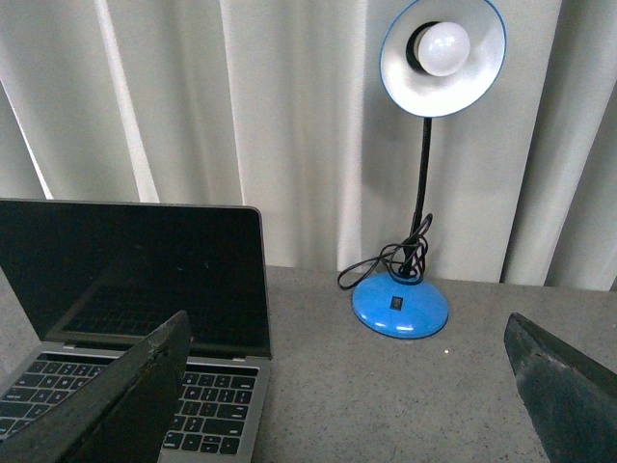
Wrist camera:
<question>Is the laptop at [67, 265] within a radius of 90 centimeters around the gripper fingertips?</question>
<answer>yes</answer>
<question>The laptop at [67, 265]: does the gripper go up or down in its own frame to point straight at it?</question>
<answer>Move down.</answer>
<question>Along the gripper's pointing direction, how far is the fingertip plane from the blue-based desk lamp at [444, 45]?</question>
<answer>Still 0.333 meters.</answer>
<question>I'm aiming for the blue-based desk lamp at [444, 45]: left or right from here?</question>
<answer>I'd say right.</answer>
